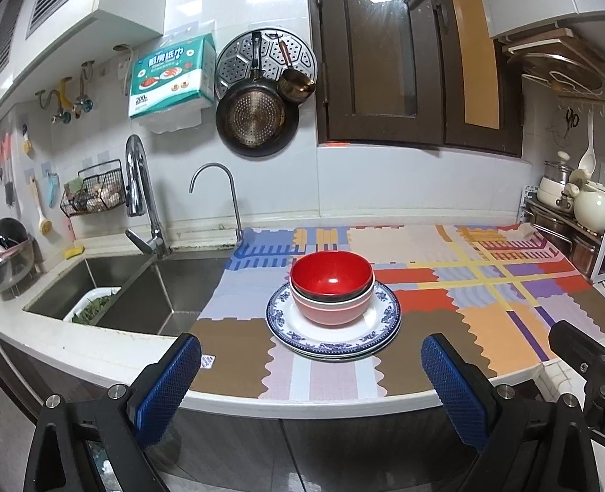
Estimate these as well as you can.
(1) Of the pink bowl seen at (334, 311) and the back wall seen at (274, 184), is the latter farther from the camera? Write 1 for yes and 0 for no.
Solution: 1
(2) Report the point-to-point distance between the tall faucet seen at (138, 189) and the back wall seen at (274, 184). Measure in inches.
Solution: 15.0
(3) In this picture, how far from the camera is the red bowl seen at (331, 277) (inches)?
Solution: 17.1
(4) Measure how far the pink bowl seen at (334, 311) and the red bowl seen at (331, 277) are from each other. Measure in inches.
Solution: 3.6
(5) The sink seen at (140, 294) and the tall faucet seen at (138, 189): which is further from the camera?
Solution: sink
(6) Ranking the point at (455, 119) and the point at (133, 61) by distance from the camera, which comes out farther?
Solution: point at (455, 119)
